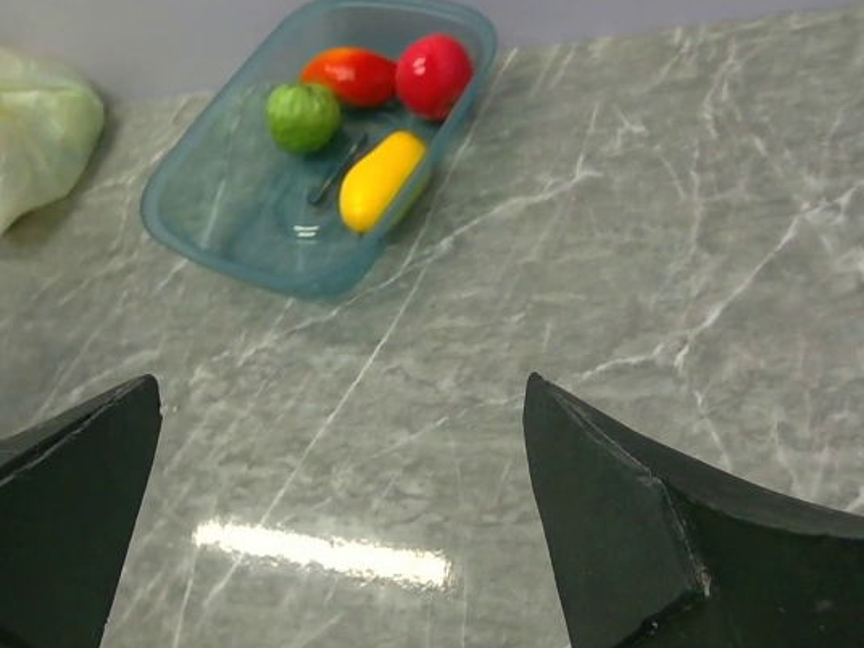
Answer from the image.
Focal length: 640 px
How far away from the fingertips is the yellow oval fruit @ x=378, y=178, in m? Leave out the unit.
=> 0.44
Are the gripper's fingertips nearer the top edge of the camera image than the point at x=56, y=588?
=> yes
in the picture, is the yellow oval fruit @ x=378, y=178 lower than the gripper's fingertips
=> no
